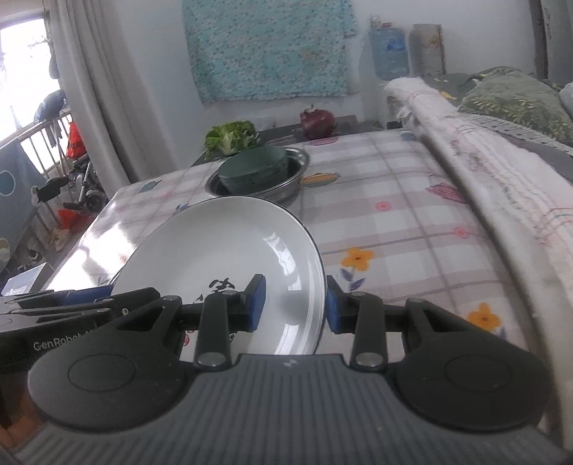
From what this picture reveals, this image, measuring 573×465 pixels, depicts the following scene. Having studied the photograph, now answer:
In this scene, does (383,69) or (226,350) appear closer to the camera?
(226,350)

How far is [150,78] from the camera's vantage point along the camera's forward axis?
1527mm

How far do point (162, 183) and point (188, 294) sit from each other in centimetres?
52.0

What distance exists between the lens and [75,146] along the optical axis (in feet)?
5.392

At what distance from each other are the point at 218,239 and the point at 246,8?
2.185 meters

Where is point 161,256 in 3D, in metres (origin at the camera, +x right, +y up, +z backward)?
(-0.102, -0.031, -0.195)

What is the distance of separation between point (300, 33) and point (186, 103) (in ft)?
3.474

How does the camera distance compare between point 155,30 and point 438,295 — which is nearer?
point 438,295

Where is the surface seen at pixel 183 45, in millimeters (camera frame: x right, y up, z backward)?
(-903, 1475, -1811)

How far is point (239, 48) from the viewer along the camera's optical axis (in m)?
1.802

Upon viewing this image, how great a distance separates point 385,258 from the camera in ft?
0.881

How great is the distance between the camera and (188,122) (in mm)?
1950

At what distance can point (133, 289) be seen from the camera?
0.175m

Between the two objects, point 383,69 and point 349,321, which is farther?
point 383,69

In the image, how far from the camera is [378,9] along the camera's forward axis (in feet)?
4.754

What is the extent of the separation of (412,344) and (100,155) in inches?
74.31

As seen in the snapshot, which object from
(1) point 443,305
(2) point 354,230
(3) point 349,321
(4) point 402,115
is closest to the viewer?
(3) point 349,321

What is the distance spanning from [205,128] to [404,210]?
7.089 feet

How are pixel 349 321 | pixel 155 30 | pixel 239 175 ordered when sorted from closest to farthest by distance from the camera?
pixel 349 321 → pixel 239 175 → pixel 155 30

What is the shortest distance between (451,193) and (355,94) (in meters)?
1.881

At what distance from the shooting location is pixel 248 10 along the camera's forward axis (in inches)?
63.36

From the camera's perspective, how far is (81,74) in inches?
44.14

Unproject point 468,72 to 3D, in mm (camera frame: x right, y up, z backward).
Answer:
(1431, 1164, -1549)
